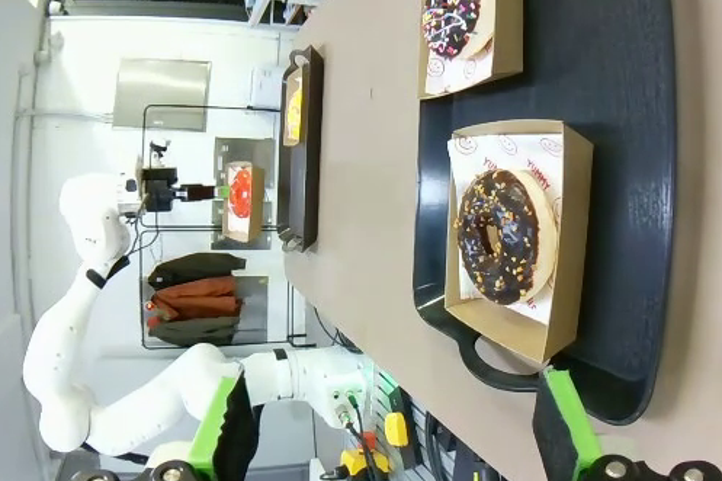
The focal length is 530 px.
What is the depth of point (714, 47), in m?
0.218
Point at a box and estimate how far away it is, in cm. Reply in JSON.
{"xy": [530, 339], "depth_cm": 33.4}
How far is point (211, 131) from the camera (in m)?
4.122
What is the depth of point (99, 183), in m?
0.906
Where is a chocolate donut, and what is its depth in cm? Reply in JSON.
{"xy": [504, 225], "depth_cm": 33.9}
